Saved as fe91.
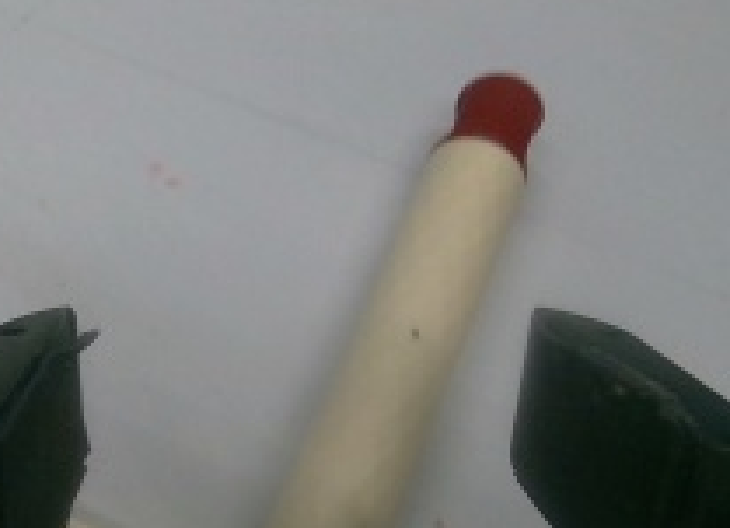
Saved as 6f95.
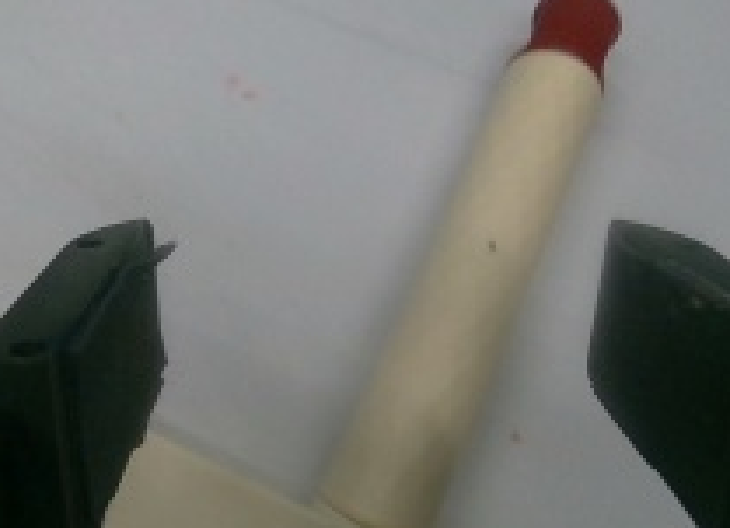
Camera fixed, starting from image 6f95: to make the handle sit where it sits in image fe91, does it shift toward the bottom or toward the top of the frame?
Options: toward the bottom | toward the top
toward the bottom
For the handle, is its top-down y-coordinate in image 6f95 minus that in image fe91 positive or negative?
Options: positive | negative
negative
